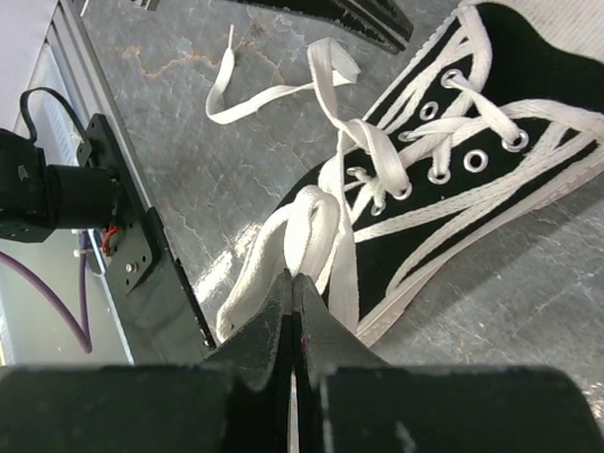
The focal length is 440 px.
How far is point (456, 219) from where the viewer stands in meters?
0.168

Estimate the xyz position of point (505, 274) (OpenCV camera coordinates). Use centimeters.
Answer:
(9.7, 2.3, 20.8)

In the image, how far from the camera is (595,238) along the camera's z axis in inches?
7.23

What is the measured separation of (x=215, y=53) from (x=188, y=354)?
0.253m

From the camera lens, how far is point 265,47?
314 mm

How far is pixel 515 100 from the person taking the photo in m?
0.160

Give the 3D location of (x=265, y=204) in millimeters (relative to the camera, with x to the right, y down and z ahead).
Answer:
(-26, -16, 316)

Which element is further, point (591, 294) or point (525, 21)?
point (591, 294)

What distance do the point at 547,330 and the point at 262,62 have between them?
9.76 inches

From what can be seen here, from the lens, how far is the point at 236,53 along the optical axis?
0.335 m

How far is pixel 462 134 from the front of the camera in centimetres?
16.9

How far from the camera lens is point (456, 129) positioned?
17.1cm

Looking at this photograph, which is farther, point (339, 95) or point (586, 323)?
point (339, 95)

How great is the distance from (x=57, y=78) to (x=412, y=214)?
57.5cm

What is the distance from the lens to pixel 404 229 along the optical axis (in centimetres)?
17.3

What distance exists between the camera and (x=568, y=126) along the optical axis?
0.148 m

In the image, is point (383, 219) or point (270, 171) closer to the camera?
point (383, 219)

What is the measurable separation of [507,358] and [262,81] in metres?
0.237

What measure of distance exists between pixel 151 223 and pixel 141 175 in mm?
54

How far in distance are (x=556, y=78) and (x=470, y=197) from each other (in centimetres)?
5.1

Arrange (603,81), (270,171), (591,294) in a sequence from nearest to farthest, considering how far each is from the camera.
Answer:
(603,81) → (591,294) → (270,171)

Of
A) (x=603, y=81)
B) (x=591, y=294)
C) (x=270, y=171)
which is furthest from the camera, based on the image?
(x=270, y=171)

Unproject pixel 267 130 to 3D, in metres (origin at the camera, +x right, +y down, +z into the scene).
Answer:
(-0.024, -0.069, 0.313)
